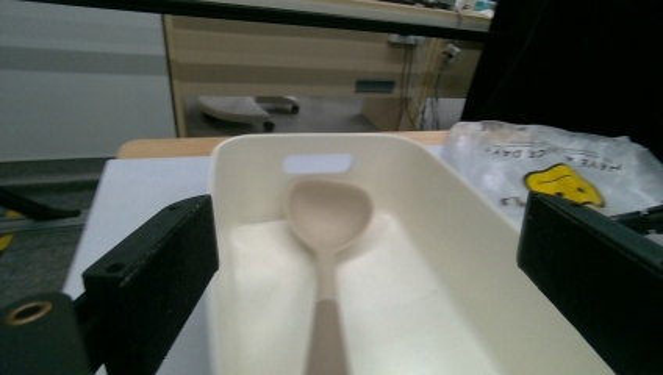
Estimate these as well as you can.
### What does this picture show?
A robot gripper's black jaws are on either side of a cream-coloured bin with a beige spoon in it, next to a clear bag with a yellow smiley face.

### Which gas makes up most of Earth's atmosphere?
Nitrogen makes up most of Earth's atmosphere.

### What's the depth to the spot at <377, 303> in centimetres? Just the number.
28.0

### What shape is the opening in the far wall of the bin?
It is a rectangle with rounded corners.

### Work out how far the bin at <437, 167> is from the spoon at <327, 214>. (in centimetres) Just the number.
11.4

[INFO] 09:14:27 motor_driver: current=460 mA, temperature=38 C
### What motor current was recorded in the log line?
The recorded motor current was 460 mA.

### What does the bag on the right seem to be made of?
Clear plastic

